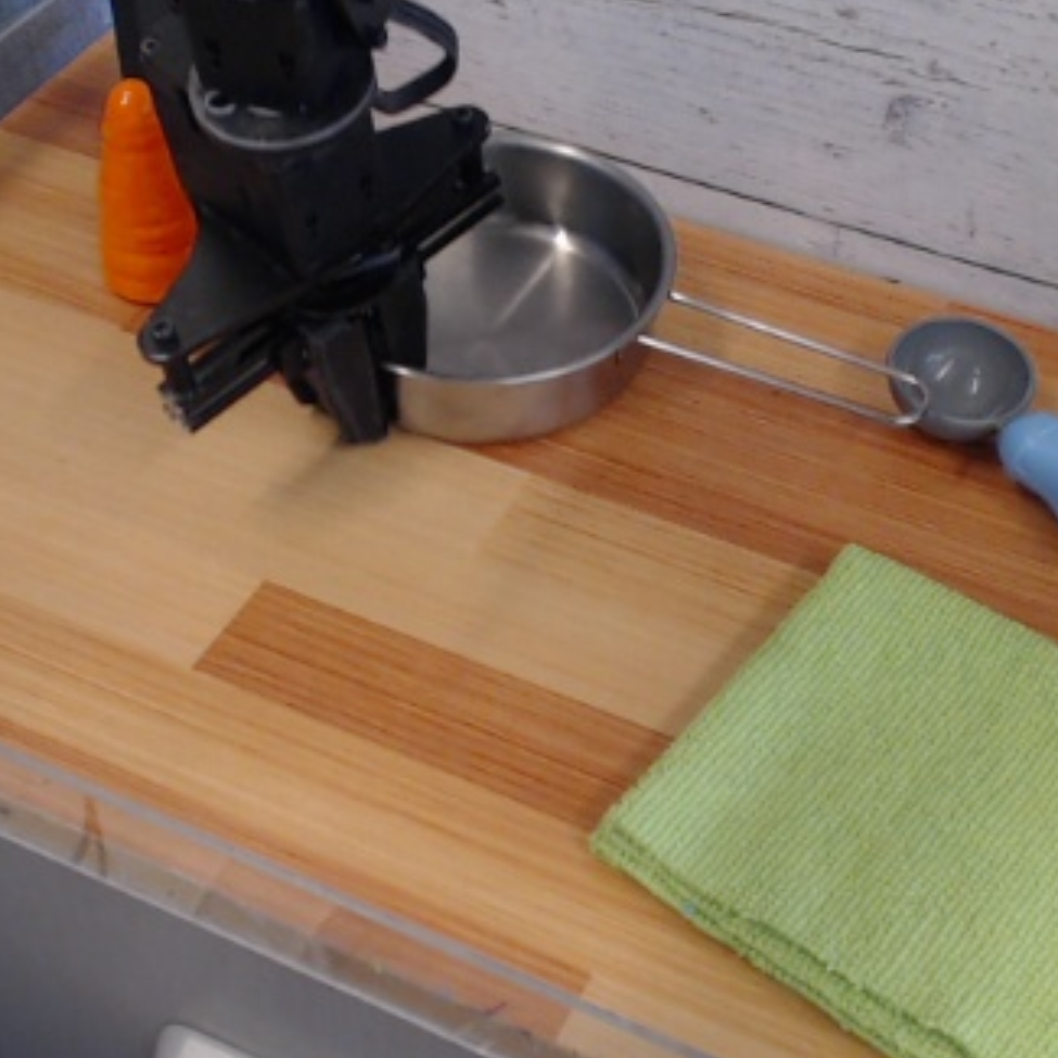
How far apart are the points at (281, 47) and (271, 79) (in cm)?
1.0
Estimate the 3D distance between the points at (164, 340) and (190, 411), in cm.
2.2
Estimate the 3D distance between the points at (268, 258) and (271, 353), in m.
0.025
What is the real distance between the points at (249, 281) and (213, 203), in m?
0.024
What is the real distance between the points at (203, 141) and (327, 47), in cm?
4.9
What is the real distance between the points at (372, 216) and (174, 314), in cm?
5.0
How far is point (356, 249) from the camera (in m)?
0.453
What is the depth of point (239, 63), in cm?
40.6
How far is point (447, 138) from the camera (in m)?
0.472
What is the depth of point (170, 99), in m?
0.438
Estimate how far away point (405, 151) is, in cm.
47.0
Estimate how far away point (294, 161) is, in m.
0.423
